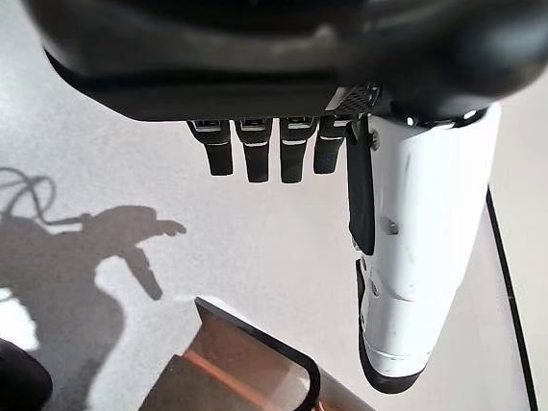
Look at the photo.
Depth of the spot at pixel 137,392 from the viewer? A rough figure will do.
48 cm
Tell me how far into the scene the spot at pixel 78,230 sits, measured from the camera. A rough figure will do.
47 cm
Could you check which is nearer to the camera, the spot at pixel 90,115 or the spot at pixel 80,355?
the spot at pixel 80,355
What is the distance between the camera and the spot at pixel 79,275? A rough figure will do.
46 cm
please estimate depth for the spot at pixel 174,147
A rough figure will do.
60 cm
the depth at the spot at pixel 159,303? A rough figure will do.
52 cm
